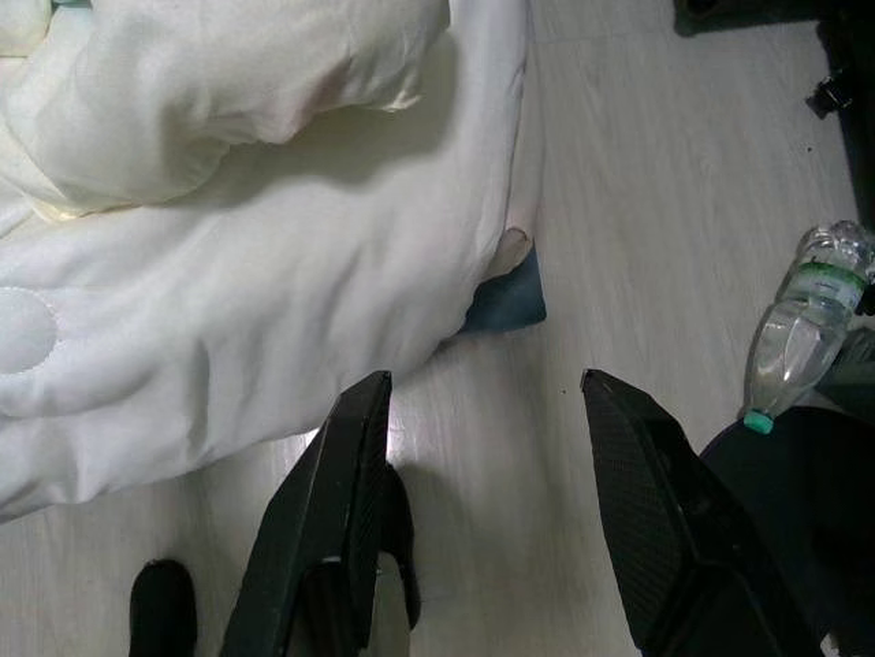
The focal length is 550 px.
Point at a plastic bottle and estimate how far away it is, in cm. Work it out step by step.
Position in the image: (803, 329)
Edge pixels: (755, 430), (855, 223)
Size in pixels = sqrt((855 - 755)**2 + (430 - 223)**2) = 230 px
True size ~ 24.9 cm
Depth = focal length * true size / size in pixels = 550 * 24.9 / 230 = 59.5 cm
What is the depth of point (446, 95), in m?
0.226
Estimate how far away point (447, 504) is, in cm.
59.9
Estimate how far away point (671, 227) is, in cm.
62.6
